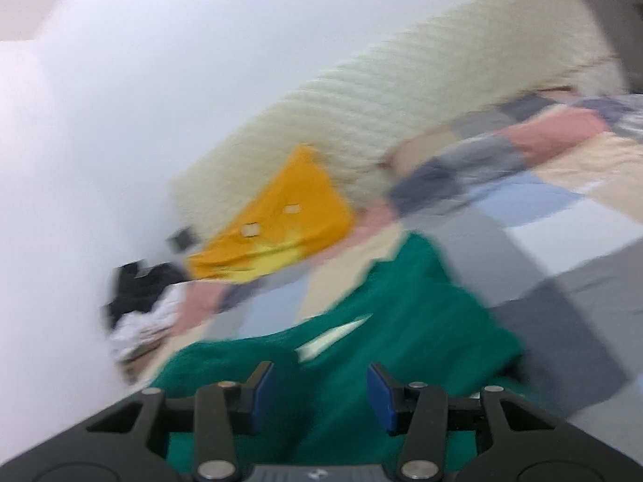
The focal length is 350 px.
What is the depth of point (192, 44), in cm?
105.6
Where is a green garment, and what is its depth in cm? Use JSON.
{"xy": [426, 329], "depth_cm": 25.1}
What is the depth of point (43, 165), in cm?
113.5
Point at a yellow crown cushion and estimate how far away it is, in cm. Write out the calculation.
Position in the image: (299, 216)
Endpoints: (233, 281), (331, 181)
Size in the image = sqrt((331 - 233)**2 + (281 - 181)**2) = 140 px
Physical size ~ 42.3 cm
Distance = focal length * physical size / size in the image = 350 * 42.3 / 140 = 105.7 cm
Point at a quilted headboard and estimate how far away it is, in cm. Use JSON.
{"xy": [471, 57], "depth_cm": 83.4}
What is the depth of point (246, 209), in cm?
111.0
